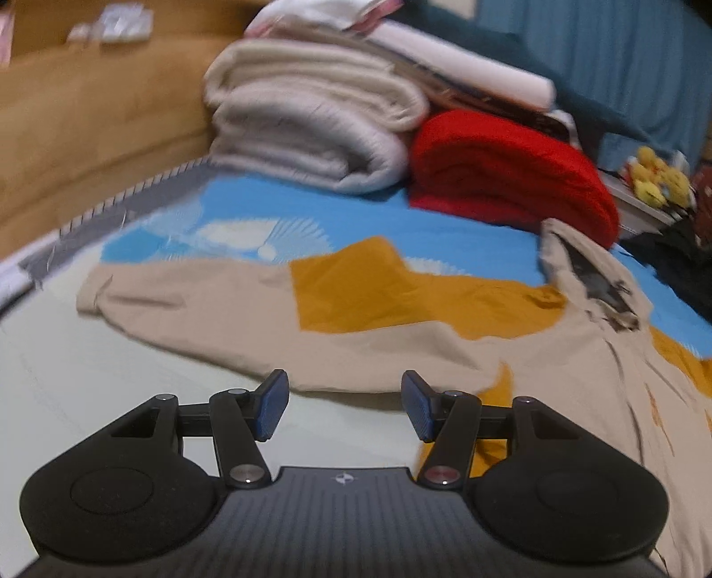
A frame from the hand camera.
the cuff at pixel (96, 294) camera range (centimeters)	36.8
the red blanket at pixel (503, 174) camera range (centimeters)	64.1
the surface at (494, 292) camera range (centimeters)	47.0
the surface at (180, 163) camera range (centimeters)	84.6
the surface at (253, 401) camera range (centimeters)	9.7
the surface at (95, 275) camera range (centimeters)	39.4
